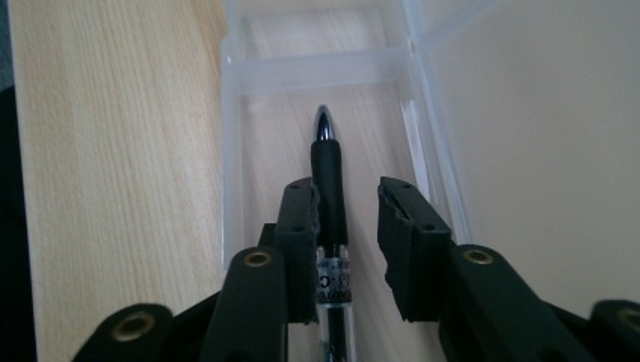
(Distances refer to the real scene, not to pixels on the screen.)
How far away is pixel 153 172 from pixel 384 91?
100 millimetres

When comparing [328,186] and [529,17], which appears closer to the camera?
[328,186]

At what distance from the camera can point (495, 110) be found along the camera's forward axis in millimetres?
136

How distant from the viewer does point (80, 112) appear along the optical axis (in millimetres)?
137

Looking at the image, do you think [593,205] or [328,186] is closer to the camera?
[328,186]

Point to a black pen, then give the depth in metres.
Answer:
[325, 162], 0.100 metres

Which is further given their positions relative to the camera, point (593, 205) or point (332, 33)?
point (332, 33)

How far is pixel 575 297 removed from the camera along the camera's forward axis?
0.370 feet

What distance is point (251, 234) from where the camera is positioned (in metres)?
0.121

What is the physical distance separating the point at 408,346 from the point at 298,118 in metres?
0.094

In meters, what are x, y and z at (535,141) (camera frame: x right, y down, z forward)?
(0.087, -0.017, 0.131)

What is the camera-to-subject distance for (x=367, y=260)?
115 mm

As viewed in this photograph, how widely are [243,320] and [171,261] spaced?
7.6 centimetres

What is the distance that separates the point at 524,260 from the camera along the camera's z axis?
117 mm

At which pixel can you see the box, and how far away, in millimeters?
[317,64], 143 millimeters

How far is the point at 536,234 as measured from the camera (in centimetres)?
12.0

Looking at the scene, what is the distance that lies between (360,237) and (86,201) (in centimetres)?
10.5

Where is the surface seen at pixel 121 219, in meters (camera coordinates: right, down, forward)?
(-0.075, 0.014, 0.124)

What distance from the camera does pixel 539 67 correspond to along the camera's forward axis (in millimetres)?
142
